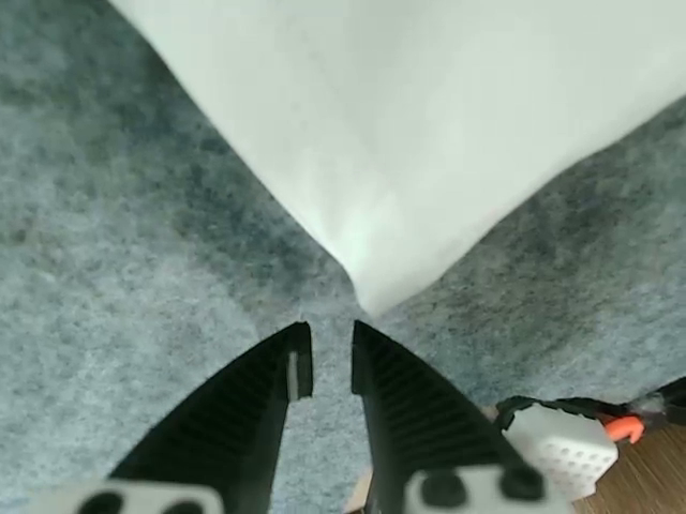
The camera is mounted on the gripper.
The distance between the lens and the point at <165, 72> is 8 cm.
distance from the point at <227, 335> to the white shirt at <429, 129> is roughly 7 cm
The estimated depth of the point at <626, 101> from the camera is 10 cm.
